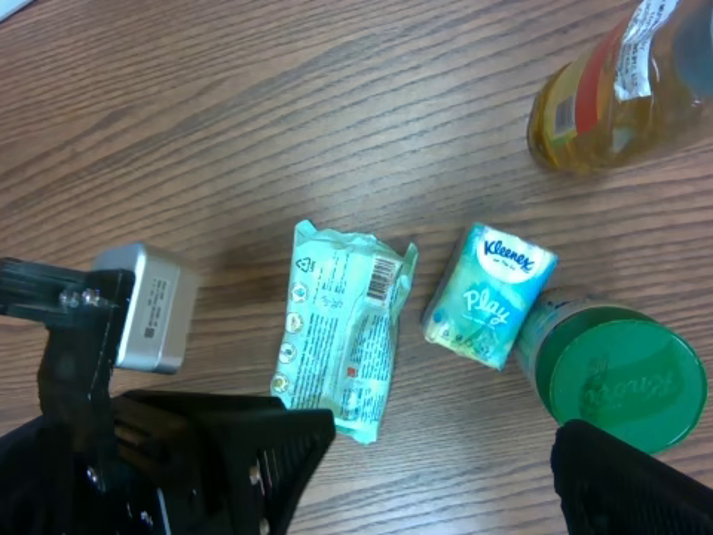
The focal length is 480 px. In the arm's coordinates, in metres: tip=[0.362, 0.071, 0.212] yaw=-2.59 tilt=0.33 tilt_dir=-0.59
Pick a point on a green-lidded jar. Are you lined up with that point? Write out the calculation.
Green-lidded jar: at (614, 370)
Going straight down, the gripper lands at: (371, 282)
Gap right in the picture ≈ 0.112 m
Gap up in the picture ≈ -0.026 m
Picture right, in the arm's axes = (cos(yaw), sin(yaw)) = (cos(-2.59), sin(-2.59)) = (-0.852, -0.524)
Picture up, in the arm's axes = (-sin(yaw), cos(yaw)) = (0.524, -0.852)
Move = gap right × picture right + gap up × picture up = 0.112 × (-0.852, -0.524) + (-0.026) × (0.524, -0.852) = (-0.109, -0.037) m
Target = tip + move = (0.362, 0.071) + (-0.109, -0.037) = (0.253, 0.034) m
Distance to move = √((-0.109)² + (-0.037)²) = 0.115 m
Lined up (within 0.02 m)? 0.115 ≥ 0.02, so no
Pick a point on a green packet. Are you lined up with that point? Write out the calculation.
Green packet: at (349, 280)
Going straight down, the gripper lands at: (371, 282)
Gap right in the picture ≈ -0.013 m
Gap up in the picture ≈ 0.001 m
Picture right, in the arm's axes = (cos(yaw), sin(yaw)) = (cos(-2.59), sin(-2.59)) = (-0.852, -0.524)
Picture up, in the arm's axes = (-sin(yaw), cos(yaw)) = (0.524, -0.852)
Move = gap right × picture right + gap up × picture up = -0.013 × (-0.852, -0.524) + 0.001 × (0.524, -0.852) = (0.012, 0.006) m
Target = tip + move = (0.362, 0.071) + (0.012, 0.006) = (0.374, 0.077) m
Distance to move = √(0.012² + 0.006²) = 0.013 m
Lined up (within 0.02 m)? 0.013 < 0.02, so yes
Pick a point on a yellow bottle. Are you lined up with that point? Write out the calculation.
Yellow bottle: at (652, 91)
Going straight down, the gripper lands at: (371, 282)
Gap right in the picture ≈ 0.096 m
Gap up in the picture ≈ 0.085 m
Picture right, in the arm's axes = (cos(yaw), sin(yaw)) = (cos(-2.59), sin(-2.59)) = (-0.852, -0.524)
Picture up, in the arm's axes = (-sin(yaw), cos(yaw)) = (0.524, -0.852)
Move = gap right × picture right + gap up × picture up = 0.096 × (-0.852, -0.524) + 0.085 × (0.524, -0.852) = (-0.037, -0.123) m
Target = tip + move = (0.362, 0.071) + (-0.037, -0.123) = (0.325, -0.052) m
Distance to move = √((-0.037)² + (-0.123)²) = 0.128 m
Lined up (within 0.02 m)? 0.128 ≥ 0.02, so no
